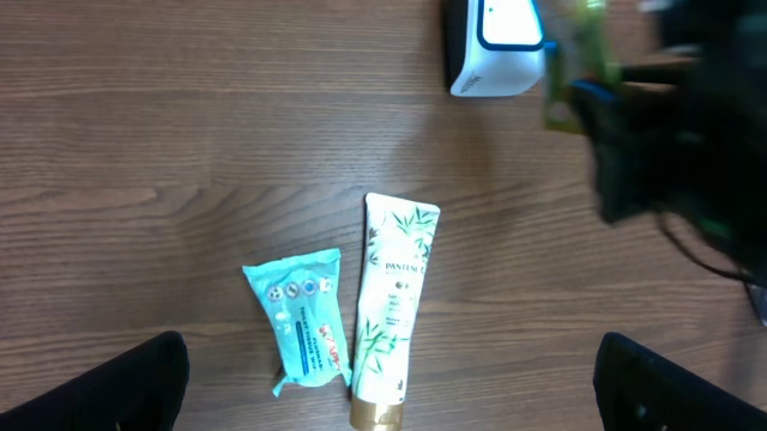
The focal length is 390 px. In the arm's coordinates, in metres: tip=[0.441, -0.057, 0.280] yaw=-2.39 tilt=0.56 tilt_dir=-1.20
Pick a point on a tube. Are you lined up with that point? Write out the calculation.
Tube: at (400, 219)
Spot straight below the gripper: (317, 270)
Gap right in the picture ~ 0.078 m
Gap up in the picture ~ 0.048 m
Picture right, in the arm's axes = (cos(yaw), sin(yaw)) = (cos(-2.39), sin(-2.39)) = (-0.731, -0.683)
Picture up, in the arm's axes = (-sin(yaw), cos(yaw)) = (0.683, -0.731)
Move = gap right * picture right + gap up * picture up = 0.078 * (-0.731, -0.683) + 0.048 * (0.683, -0.731) = (-0.024, -0.088) m
New position = tip + move = (0.441, -0.057) + (-0.024, -0.088) = (0.417, -0.145) m
Length of the move = sqrt((-0.024)**2 + (-0.088)**2) = 0.091 m
Lined up (within 0.02 m)? 0.091 >= 0.02, so no
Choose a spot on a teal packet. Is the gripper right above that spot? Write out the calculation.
Teal packet: at (294, 281)
Spot straight below the gripper: (317, 270)
Gap right in the picture ~ -0.020 m
Gap up in the picture ~ -0.010 m
Picture right, in the arm's axes = (cos(yaw), sin(yaw)) = (cos(-2.39), sin(-2.39)) = (-0.731, -0.683)
Picture up, in the arm's axes = (-sin(yaw), cos(yaw)) = (0.683, -0.731)
Move = gap right * picture right + gap up * picture up = -0.020 * (-0.731, -0.683) + (-0.010) * (0.683, -0.731) = (0.008, 0.021) m
New position = tip + move = (0.441, -0.057) + (0.008, 0.021) = (0.449, -0.036) m
Length of the move = sqrt(0.008**2 + 0.021**2) = 0.022 m
Lined up (within 0.02 m)? 0.022 >= 0.02, so no
